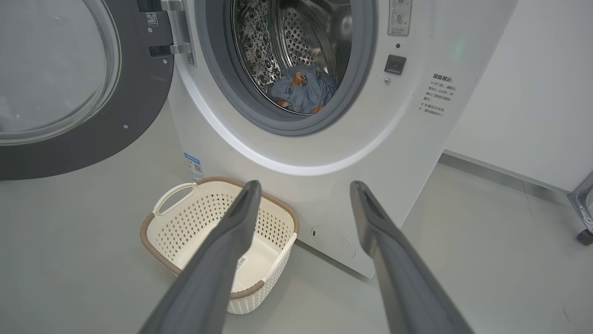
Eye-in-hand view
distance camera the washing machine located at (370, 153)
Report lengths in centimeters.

35.5

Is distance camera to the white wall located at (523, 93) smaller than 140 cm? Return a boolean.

true

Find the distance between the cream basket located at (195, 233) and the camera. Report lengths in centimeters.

58.7

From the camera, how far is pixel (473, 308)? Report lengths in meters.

0.501

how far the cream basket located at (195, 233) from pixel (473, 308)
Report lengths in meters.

0.699

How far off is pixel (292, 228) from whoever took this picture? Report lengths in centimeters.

50.0

